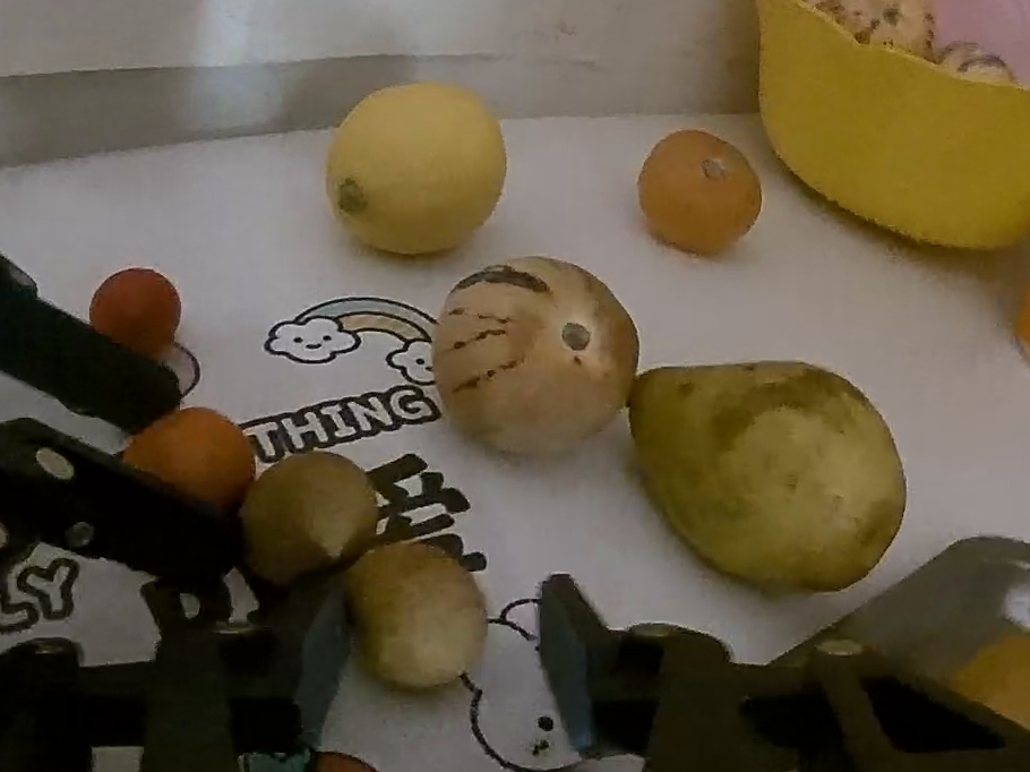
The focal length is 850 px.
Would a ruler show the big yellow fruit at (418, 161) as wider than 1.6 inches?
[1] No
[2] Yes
2
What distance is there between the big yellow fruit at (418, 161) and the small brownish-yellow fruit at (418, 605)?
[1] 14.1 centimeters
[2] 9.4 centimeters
1
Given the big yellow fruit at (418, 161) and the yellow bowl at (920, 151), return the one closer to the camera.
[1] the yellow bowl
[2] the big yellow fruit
2
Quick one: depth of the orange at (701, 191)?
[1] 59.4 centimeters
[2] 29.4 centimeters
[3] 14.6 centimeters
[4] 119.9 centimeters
2
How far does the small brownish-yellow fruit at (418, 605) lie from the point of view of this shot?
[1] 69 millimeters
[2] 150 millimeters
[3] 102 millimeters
2
